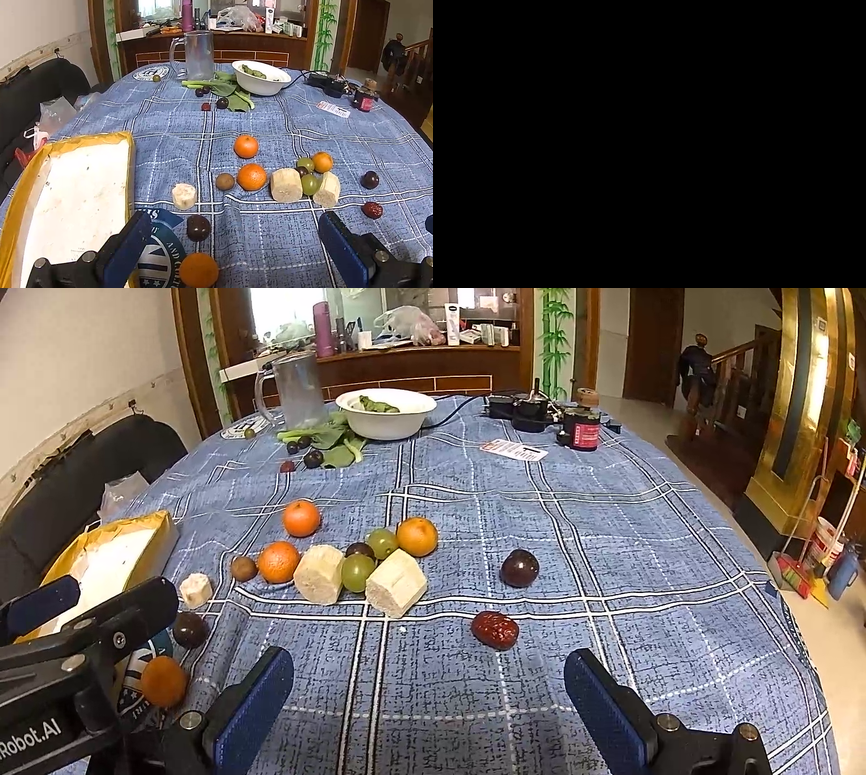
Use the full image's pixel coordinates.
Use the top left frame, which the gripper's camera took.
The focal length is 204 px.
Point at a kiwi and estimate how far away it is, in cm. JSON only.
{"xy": [225, 181], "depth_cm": 24.1}
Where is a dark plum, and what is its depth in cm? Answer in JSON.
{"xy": [198, 227], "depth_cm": 19.6}
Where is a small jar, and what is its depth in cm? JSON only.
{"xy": [364, 99], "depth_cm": 45.4}
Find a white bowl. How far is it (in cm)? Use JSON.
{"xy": [261, 81], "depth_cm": 43.1}
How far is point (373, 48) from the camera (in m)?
3.327
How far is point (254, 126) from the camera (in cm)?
37.6
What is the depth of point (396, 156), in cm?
32.2
